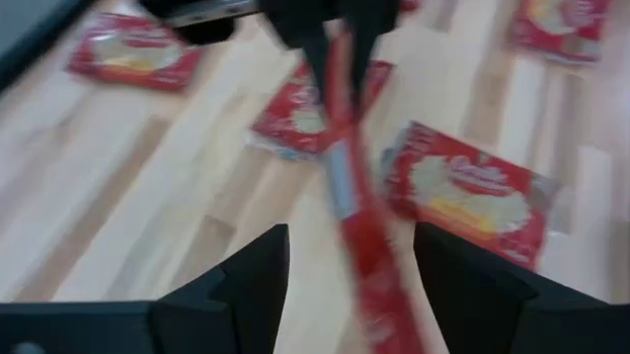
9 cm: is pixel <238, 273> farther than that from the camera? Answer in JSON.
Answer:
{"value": false}
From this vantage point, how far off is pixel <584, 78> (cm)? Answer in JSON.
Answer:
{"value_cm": 42.0}
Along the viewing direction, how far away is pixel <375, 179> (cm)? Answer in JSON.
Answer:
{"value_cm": 35.4}
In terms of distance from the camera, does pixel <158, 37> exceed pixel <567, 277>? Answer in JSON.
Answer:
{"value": true}
